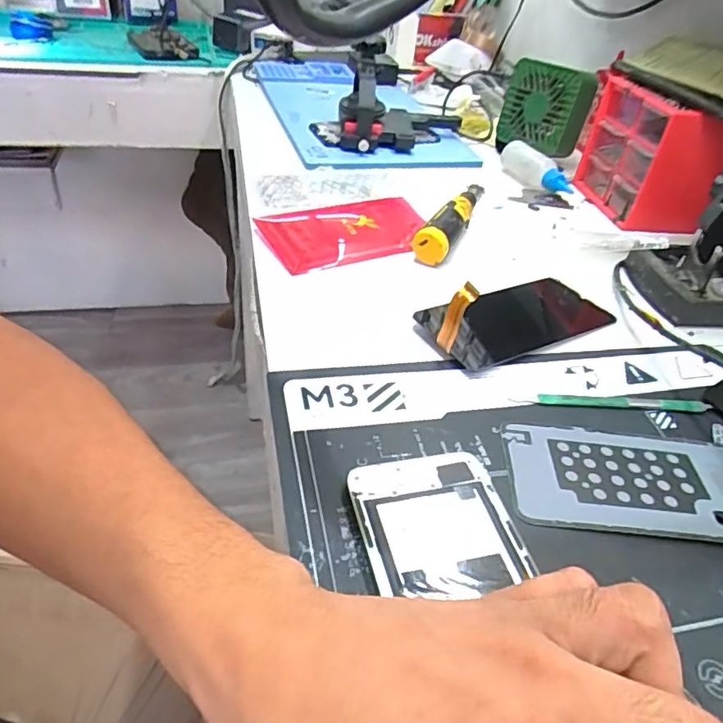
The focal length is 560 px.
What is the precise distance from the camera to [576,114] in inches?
25.08

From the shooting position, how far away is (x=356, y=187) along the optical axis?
567mm

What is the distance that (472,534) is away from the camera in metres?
0.273

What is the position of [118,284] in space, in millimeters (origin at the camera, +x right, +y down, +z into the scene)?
(-665, -212, 1525)

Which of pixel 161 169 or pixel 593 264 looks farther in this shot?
pixel 161 169

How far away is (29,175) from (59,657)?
1219 mm

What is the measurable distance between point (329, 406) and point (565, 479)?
0.141m

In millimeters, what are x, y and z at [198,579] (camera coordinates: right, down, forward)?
(-57, 77, 195)

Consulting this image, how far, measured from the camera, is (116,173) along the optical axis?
1.299m

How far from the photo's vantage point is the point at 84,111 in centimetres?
83.4

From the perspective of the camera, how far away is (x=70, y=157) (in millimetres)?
1261

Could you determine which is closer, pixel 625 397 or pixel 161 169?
pixel 625 397

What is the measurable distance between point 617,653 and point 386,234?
1.349ft

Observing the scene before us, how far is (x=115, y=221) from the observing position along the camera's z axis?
4.597 feet

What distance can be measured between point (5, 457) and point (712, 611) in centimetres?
32.6

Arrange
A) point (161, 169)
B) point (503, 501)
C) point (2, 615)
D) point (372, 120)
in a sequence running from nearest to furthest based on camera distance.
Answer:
point (503, 501) → point (2, 615) → point (372, 120) → point (161, 169)

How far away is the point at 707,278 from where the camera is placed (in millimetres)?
465

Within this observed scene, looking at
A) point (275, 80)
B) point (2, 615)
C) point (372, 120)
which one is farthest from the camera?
point (275, 80)

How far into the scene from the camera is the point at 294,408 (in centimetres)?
33.7

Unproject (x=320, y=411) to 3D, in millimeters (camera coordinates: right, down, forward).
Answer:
(-25, 30, 336)

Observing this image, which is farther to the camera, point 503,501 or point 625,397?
point 625,397

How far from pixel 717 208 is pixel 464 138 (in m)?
0.344

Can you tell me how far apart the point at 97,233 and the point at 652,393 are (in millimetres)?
1401
